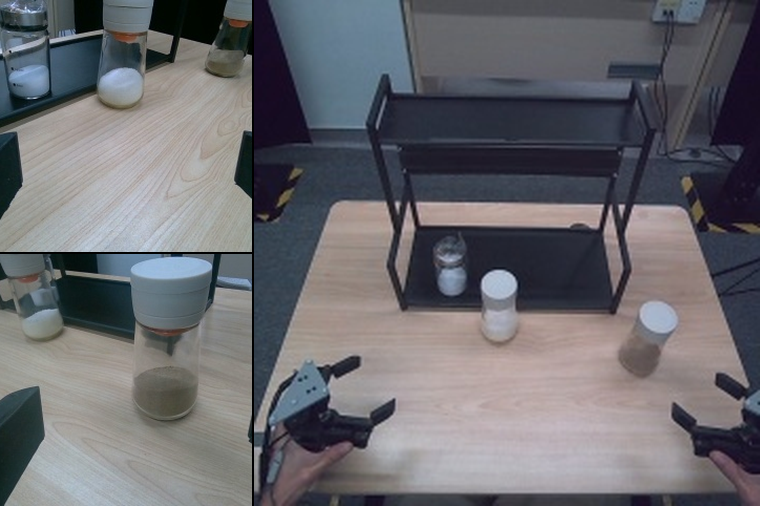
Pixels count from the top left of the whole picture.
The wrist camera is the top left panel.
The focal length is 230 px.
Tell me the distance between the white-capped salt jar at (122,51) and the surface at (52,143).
5.2 in
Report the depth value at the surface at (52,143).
9.5 in
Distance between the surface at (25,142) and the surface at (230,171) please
8.4 in
